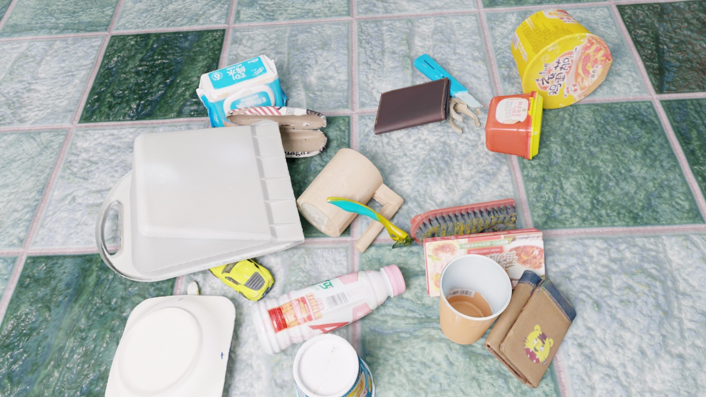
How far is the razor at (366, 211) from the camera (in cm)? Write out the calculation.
Edges: (338, 197), (408, 245)
Physical span across the line of sight ≈ 11.6 cm
Span in pixels = √((408 - 338)² + (245 - 197)²) = 85 px
Focal length ≈ 510 px
Depth = focal length × physical span / span in pixels = 510 × 11.6 / 85 = 69.6 cm
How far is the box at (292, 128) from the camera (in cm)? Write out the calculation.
Edges: (224, 123), (326, 123)
Physical span across the line of sight ≈ 16.6 cm
Span in pixels = 326 - 224 = 102 px
Depth = focal length × physical span / span in pixels = 510 × 16.6 / 102 = 83.0 cm
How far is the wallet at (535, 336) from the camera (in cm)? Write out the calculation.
Edges: (553, 284), (506, 367)
Physical span across the line of sight ≈ 11.7 cm
Span in pixels = √((553 - 506)² + (367 - 284)²) = 95 px
Depth = focal length × physical span / span in pixels = 510 × 11.7 / 95 = 62.8 cm
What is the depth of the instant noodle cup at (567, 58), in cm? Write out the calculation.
Edges: (517, 27), (596, 88)
Physical span across the line of sight ≈ 16.3 cm
Span in pixels = √((596 - 517)² + (88 - 27)²) = 100 px
Depth = focal length × physical span / span in pixels = 510 × 16.3 / 100 = 83.1 cm
